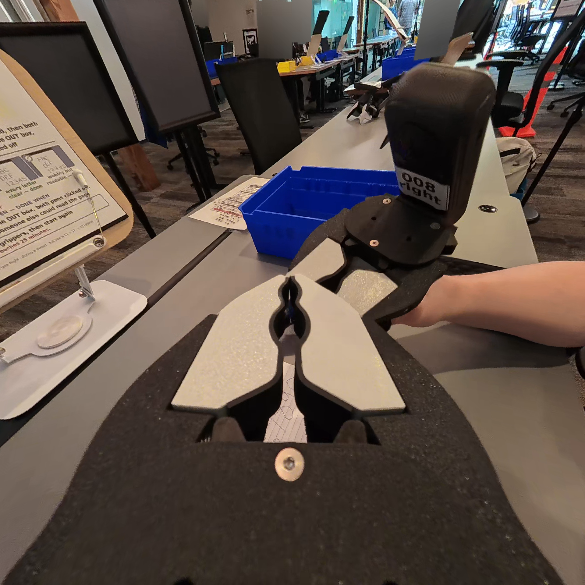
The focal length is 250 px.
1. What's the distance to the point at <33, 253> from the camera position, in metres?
Approx. 0.281m
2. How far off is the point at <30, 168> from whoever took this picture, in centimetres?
Approx. 28.2cm
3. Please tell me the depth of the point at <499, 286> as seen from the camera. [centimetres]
Approx. 25.7cm
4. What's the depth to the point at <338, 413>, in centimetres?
Approx. 6.6cm
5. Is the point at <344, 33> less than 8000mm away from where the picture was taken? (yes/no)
Yes
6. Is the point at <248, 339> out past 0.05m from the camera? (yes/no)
Yes
